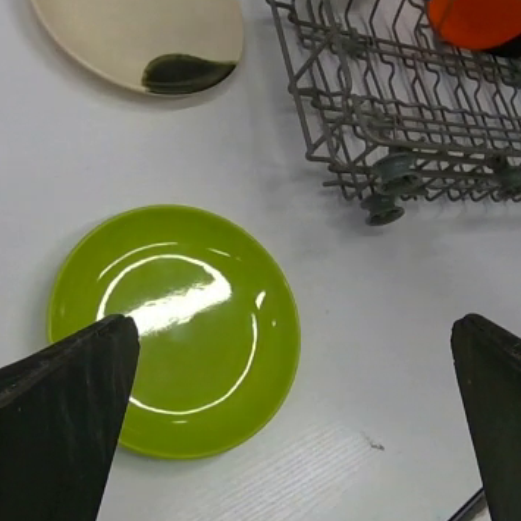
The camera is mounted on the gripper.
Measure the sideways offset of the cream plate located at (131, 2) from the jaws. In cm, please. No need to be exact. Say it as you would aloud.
Left by thirteen centimetres
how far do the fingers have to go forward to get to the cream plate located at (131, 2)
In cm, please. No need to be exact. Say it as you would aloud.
Thirty-two centimetres
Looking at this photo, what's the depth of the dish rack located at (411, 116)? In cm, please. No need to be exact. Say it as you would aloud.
Fifty-one centimetres
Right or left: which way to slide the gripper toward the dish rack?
Right
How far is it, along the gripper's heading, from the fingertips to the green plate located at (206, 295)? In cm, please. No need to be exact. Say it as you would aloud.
Twelve centimetres
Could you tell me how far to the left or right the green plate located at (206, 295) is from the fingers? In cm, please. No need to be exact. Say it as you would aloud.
Left by six centimetres
